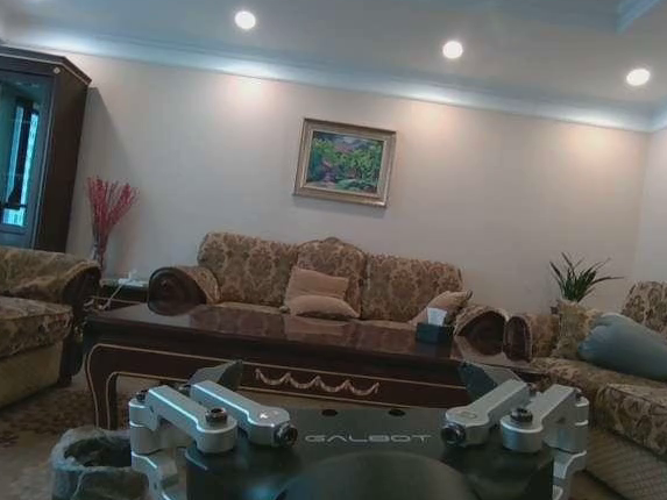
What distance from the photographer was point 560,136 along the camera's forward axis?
156.23 inches

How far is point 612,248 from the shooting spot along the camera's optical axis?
3935 millimetres

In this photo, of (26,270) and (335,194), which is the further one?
(335,194)

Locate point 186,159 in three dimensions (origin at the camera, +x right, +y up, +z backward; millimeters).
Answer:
(-1220, 750, -3805)

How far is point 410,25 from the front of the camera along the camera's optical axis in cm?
324.3

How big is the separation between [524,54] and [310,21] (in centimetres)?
160.1

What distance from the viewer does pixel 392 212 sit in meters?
3.863

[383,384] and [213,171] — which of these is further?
[213,171]

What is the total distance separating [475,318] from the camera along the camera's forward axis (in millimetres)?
2900

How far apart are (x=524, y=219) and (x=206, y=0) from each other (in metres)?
3.007

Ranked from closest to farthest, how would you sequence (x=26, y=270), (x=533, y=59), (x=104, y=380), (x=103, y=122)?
(x=104, y=380) < (x=26, y=270) < (x=533, y=59) < (x=103, y=122)

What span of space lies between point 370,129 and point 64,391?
2.897 meters

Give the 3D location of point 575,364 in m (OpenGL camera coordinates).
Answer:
(1.222, -0.580, -2.274)

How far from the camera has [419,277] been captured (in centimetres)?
352.7

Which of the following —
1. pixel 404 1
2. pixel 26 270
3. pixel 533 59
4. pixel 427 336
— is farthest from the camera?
pixel 533 59

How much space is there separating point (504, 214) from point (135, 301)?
297.6 centimetres

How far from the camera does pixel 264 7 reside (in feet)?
10.555

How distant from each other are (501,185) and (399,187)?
87.3cm

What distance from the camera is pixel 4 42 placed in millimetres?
3735

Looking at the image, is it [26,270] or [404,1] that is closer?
[26,270]

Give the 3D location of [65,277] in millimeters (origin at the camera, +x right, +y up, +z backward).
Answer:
(-1322, -136, -2223)

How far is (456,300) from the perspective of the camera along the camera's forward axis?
3.065 metres

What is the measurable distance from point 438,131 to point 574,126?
120.8cm
